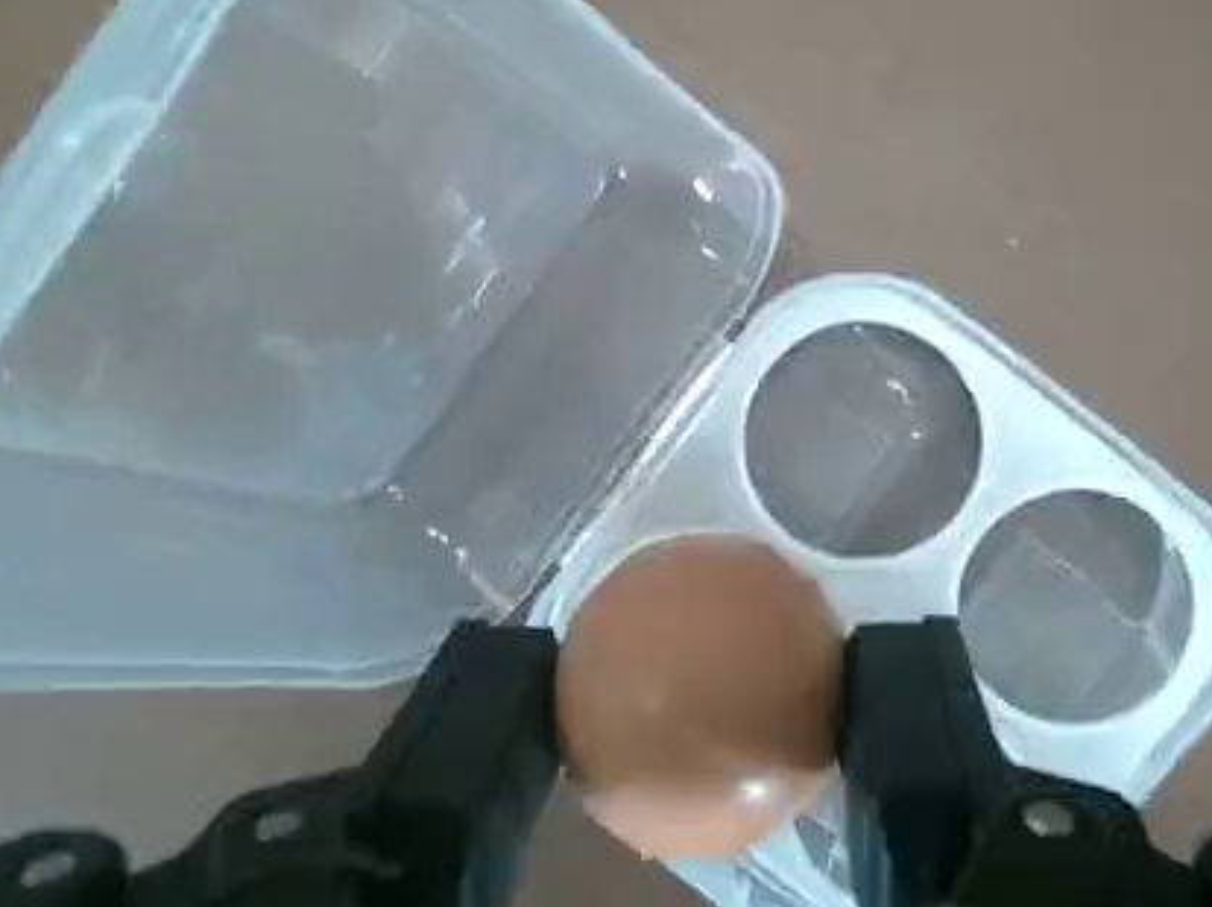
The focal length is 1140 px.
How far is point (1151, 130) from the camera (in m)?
0.221
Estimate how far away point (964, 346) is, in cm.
19.3
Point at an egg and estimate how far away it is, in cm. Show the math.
Pixel: (701, 656)
Opposite edges: (699, 533), (699, 858)
Span in pixels = 858 - 533 = 325 px
Real span: about 3.7 cm
Depth = focal length * real span / span in pixels = 1140 * 3.7 / 325 = 13.0 cm
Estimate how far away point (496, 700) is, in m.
0.119
